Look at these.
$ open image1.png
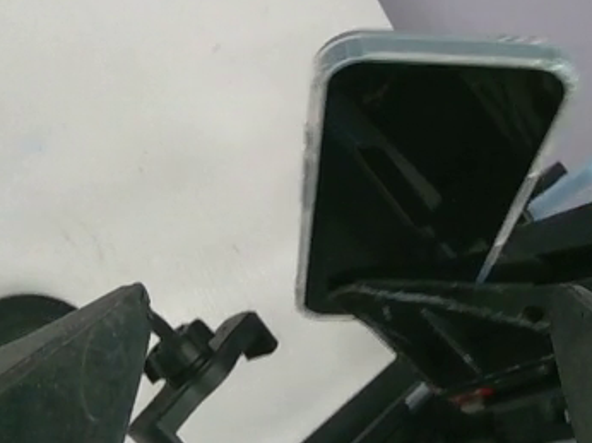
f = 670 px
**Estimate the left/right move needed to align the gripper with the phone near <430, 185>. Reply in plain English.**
0.026 m to the right, roughly.

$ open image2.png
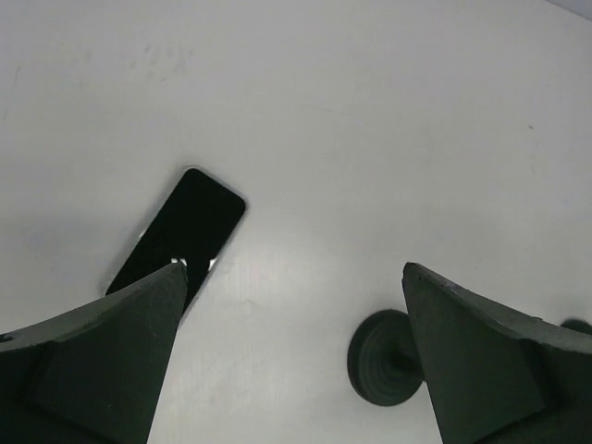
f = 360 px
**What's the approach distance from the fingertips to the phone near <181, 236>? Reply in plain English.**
The phone near <181, 236>: 0.128 m.

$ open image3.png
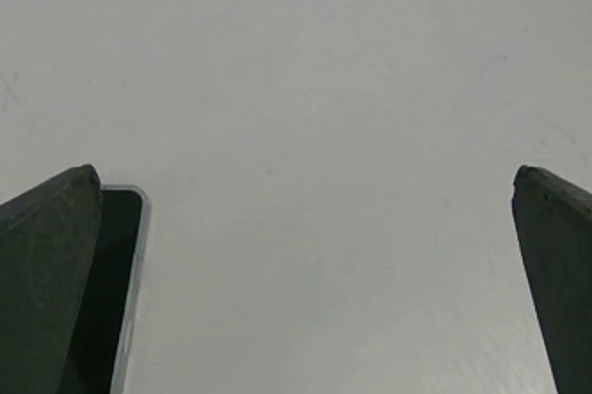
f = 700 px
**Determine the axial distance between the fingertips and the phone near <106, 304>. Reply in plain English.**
0.098 m forward.

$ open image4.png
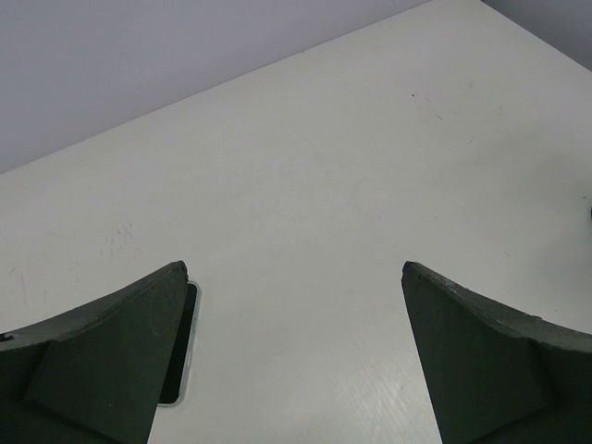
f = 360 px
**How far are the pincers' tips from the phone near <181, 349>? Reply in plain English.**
Distance is 0.348 m.

